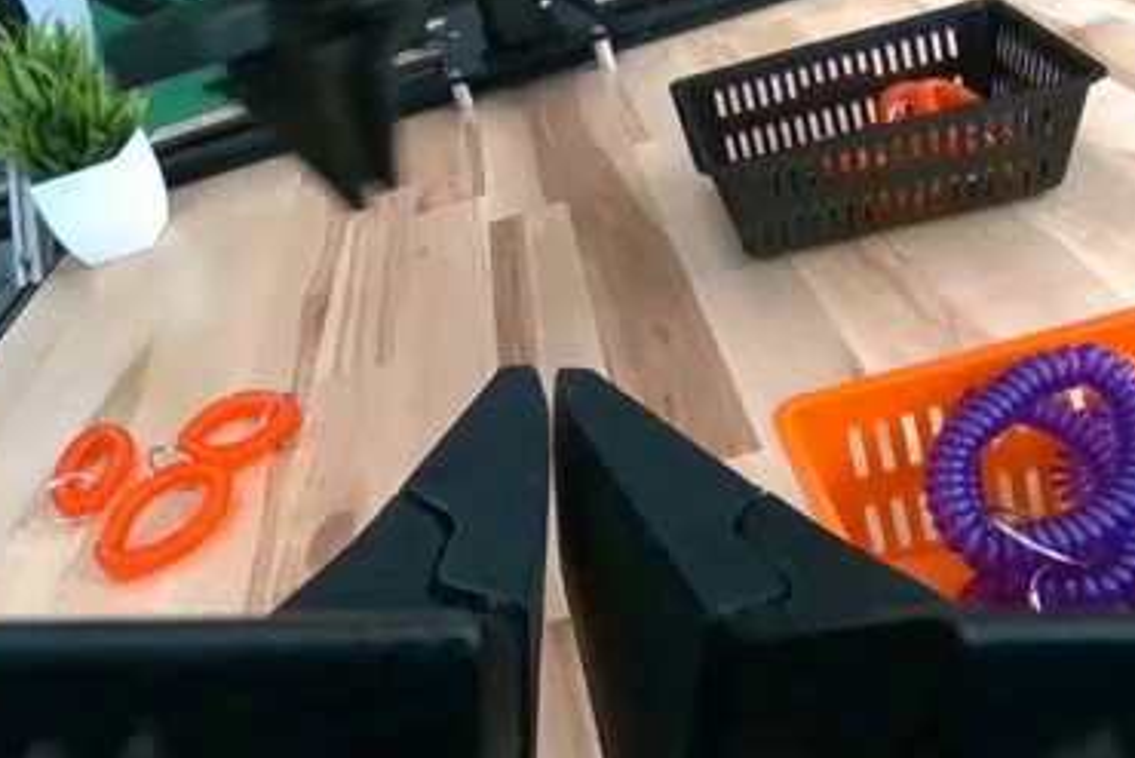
Is the black basket located at [826, 176] narrow enough to fit in a gripper that opens to 9 centimeters? True or false?
False.
Which direction must the black basket located at [826, 176] be moved, horizontally, to be centred in the photograph?
Left.
